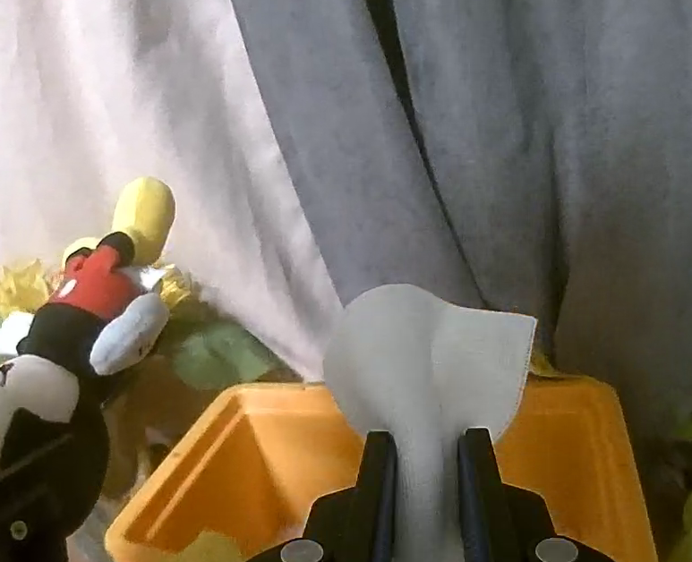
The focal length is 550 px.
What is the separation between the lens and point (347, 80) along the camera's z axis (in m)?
0.347

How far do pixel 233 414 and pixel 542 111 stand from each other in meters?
0.319

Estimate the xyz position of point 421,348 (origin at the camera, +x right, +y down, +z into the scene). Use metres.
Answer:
(0.018, 0.016, 0.132)

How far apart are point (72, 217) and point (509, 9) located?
1.362 ft

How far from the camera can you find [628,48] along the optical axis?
258mm

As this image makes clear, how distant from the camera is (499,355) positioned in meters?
0.136

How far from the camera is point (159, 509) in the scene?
12.19 inches

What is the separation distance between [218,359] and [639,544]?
340 millimetres

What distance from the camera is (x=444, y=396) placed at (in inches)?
5.00

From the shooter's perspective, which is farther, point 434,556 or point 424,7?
point 424,7

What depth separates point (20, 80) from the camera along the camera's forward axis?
0.434 metres

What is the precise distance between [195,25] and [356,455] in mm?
381

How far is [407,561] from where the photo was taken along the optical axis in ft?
0.368

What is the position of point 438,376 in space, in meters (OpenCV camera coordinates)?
(0.022, 0.023, 0.130)

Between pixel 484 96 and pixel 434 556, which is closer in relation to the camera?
pixel 434 556

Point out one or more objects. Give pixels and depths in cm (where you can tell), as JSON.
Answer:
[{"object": "orange bin", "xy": [587, 463]}, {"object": "white cloth", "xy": [426, 364], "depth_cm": 13.1}]

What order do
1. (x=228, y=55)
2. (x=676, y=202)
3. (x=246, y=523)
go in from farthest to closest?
(x=228, y=55)
(x=246, y=523)
(x=676, y=202)

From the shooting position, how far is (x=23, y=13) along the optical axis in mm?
416
